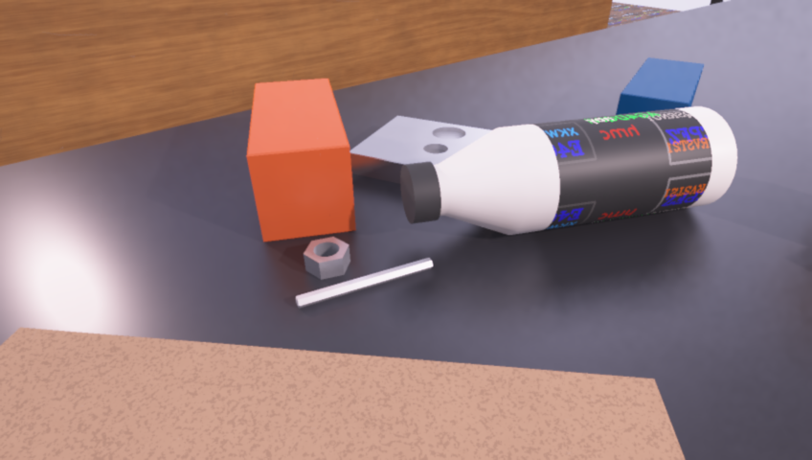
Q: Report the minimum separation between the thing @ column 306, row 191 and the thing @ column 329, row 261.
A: ~0.7 inches
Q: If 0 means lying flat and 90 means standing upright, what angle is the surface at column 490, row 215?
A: ~74 deg
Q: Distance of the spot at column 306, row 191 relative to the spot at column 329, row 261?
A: ~1.7 inches
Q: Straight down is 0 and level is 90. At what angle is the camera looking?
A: ~57 deg
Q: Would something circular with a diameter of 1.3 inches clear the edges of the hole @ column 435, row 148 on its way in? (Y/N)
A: N
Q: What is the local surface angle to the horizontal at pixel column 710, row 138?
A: ~43 deg
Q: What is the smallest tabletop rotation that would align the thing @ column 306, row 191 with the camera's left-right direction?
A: ~78 deg
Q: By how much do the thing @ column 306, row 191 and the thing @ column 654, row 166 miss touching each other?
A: ~1.0 inches
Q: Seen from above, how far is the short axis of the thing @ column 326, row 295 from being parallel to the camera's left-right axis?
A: ~65 deg
